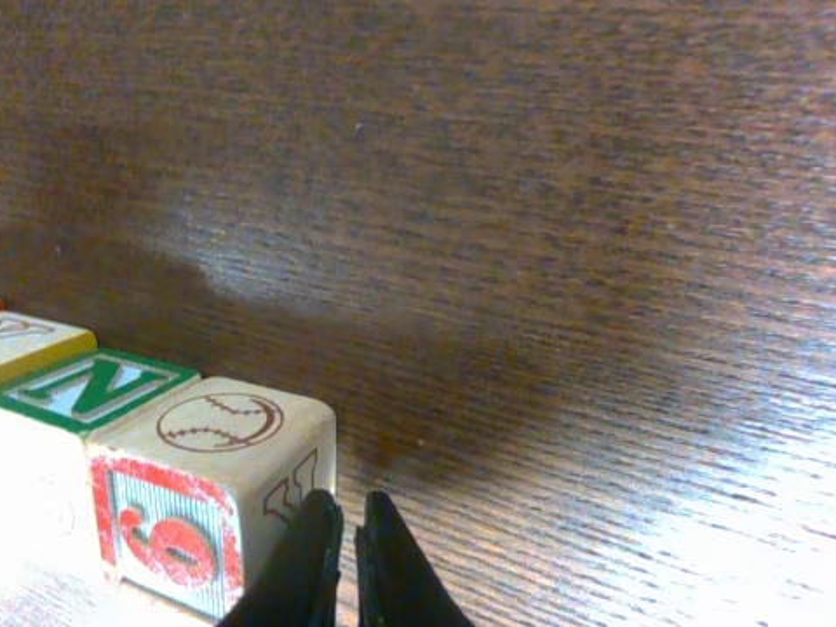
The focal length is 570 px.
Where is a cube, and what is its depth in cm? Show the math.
Pixel: (208, 467)
Opposite edges: (94, 498), (302, 498)
Size in the image = 302 - 94 = 208 px
Actual size ≈ 3.2 cm
Distance = focal length * actual size / size in the image = 570 * 3.2 / 208 = 8.8 cm
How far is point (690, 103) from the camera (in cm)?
6.9
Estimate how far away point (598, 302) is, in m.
0.079
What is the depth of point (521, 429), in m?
0.089
